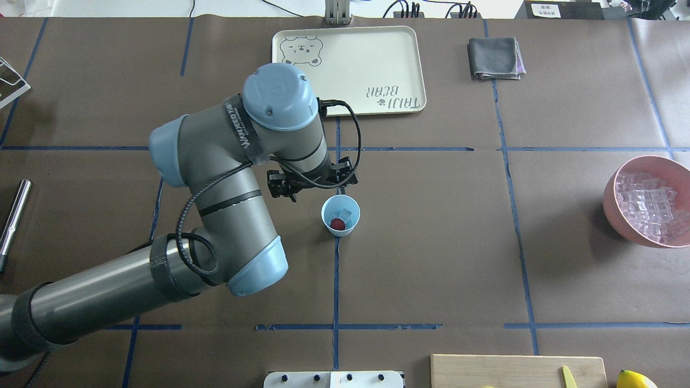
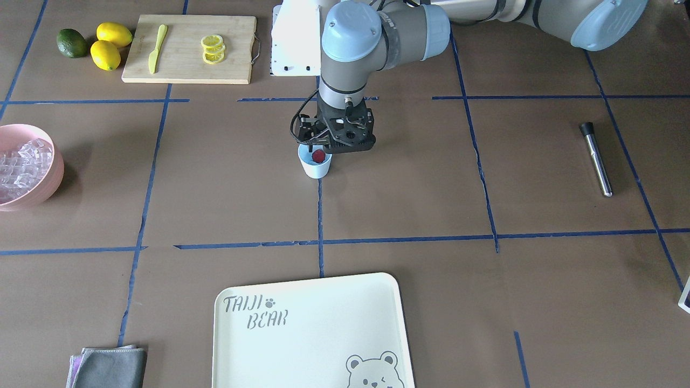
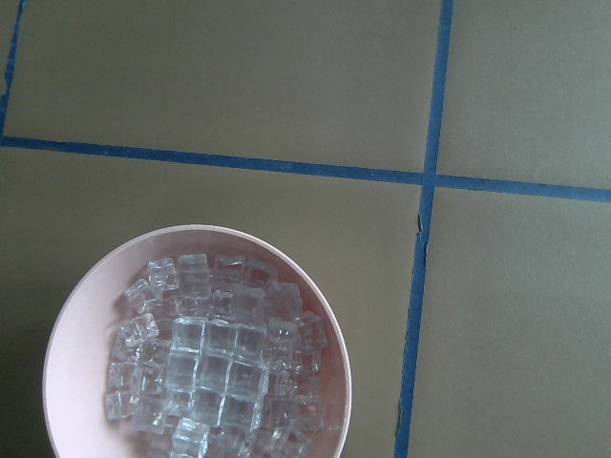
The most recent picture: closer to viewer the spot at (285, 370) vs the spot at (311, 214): The spot at (285, 370).
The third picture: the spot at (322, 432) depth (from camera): 30.6 centimeters.
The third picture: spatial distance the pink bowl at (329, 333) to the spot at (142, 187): 22.2 centimeters.
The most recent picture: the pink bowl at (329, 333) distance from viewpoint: 29.6 centimeters.
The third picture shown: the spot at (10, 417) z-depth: 39.5 centimeters.
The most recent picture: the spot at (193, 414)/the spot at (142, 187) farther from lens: The spot at (142, 187).
